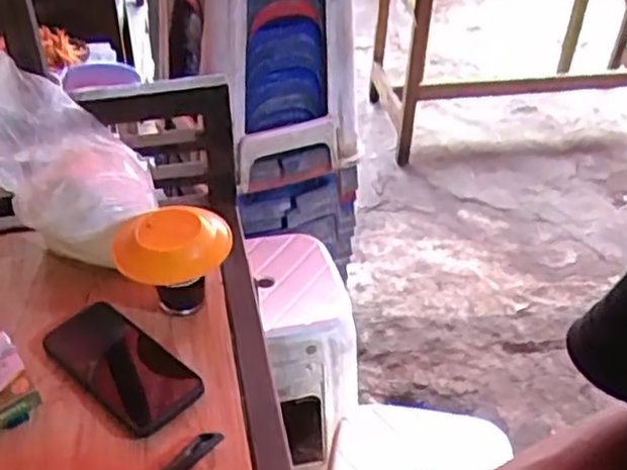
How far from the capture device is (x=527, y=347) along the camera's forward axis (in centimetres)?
201.2

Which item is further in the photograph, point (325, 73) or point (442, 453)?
point (325, 73)

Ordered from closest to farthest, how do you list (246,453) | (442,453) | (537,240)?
(246,453) → (442,453) → (537,240)

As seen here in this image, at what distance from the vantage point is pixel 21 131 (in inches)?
30.67

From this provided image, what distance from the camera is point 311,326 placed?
4.096 feet

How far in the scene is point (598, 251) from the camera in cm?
237.7

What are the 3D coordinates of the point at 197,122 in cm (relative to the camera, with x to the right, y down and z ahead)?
(-13.6, -13.2, 86.0)

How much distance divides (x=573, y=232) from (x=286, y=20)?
4.905ft

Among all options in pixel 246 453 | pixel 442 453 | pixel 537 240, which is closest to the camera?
pixel 246 453

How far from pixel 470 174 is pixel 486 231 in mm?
437

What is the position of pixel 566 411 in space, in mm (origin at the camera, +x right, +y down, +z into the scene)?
(600, 423, 1817)

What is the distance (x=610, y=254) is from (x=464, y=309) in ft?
1.604

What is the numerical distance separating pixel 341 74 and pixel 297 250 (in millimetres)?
341

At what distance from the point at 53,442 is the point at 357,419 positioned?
2.089 feet

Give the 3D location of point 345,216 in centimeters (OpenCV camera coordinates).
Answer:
(6.9, -4.0, 164.8)

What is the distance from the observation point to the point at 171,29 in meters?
1.709

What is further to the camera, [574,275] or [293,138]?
[574,275]

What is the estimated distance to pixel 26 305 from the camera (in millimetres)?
802

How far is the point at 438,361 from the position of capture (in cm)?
197.7

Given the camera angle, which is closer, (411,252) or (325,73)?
(325,73)

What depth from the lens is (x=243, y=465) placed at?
0.632 metres

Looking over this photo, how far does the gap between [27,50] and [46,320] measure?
293mm

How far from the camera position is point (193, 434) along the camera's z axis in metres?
0.655
